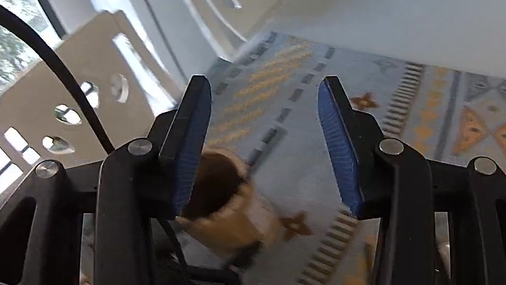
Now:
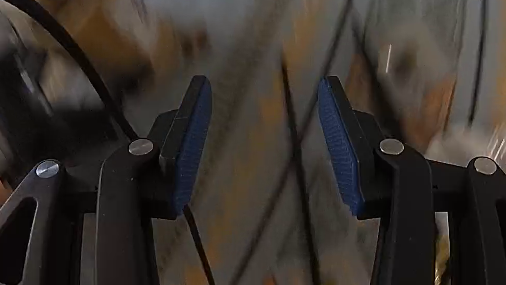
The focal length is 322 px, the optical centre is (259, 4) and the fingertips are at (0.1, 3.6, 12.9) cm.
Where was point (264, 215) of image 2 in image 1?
out of view
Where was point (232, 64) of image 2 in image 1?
[325, 253]
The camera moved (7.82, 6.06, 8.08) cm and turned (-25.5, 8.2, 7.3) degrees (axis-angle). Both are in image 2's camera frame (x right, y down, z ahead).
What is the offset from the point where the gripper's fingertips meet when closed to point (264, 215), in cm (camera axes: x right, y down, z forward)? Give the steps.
In image 1: out of view, so can't triangulate
Depth ≈ 21.5 cm
Right of the camera ≈ 0.4 cm
Down from the camera ≈ 16.7 cm
Offset = (right, down, depth) - fingertips = (0.4, 16.7, 21.5) - (0.1, 3.6, 12.9) = (0.3, 13.1, 8.6) cm
Is that point where the fingertips would close? no
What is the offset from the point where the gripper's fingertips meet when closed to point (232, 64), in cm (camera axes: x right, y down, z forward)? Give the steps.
In image 1: (325, 253)
Lens distortion: too large to triangulate
Depth ≈ 29.0 cm
Right of the camera = (x - centre x) · depth / focal length = (232 - 259) · 29.0 / 322 = -2.4 cm
Down from the camera = (y - centre y) · depth / focal length = (64 - 4) · 29.0 / 322 = 5.4 cm
Offset = (right, down, depth) - fingertips = (-2.4, 5.4, 29.0) - (0.1, 3.6, 12.9) = (-2.5, 1.8, 16.1) cm
Is that point where the fingertips would close? no
